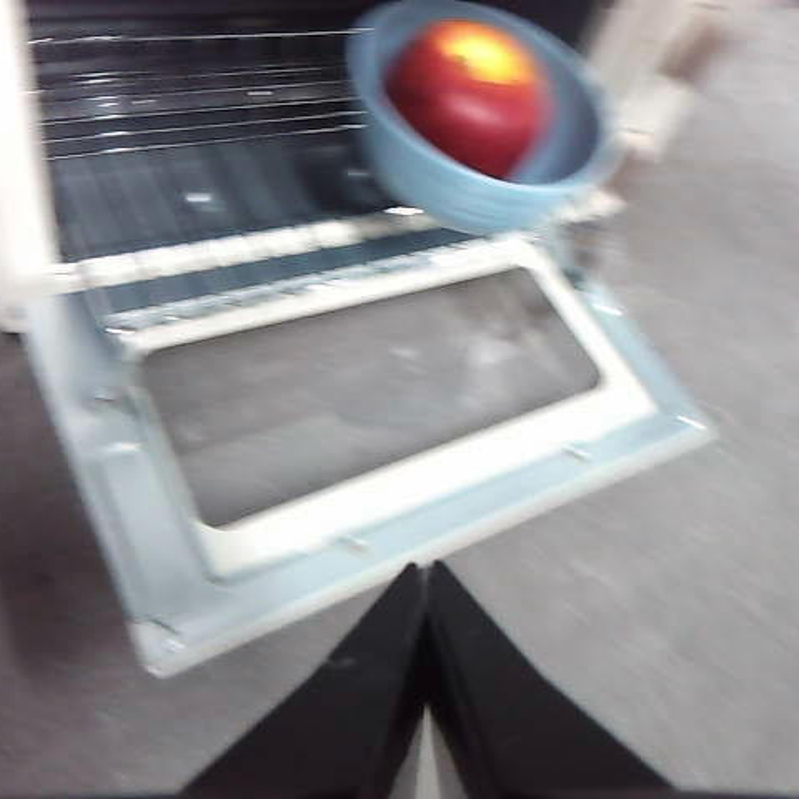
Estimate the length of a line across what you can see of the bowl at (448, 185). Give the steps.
Actual size: about 11.8 cm
Edge pixels: (364, 128), (600, 98)
Size in the image = sqrt((600 - 364)^2 + (128 - 98)^2) = 238 px
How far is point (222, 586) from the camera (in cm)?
27.9
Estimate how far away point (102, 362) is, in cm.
34.4
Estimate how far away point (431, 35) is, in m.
0.340
